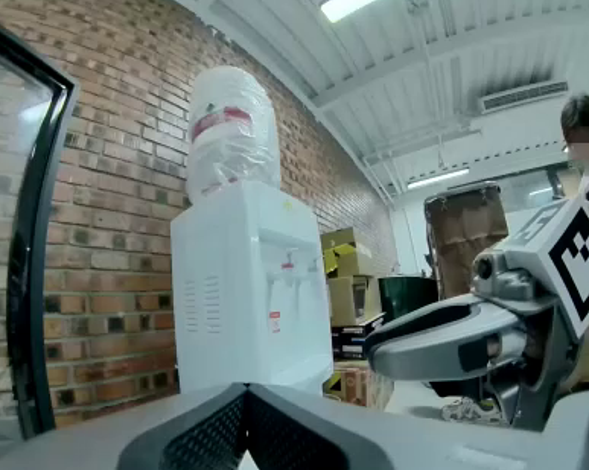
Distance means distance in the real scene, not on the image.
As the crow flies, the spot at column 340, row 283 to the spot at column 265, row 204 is 0.721 meters.
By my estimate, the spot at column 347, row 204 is 2.532 meters from the camera.
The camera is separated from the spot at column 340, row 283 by 1.053 meters.
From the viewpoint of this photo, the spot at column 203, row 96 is 0.598 meters away.
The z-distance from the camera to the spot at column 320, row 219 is 1.784 meters.
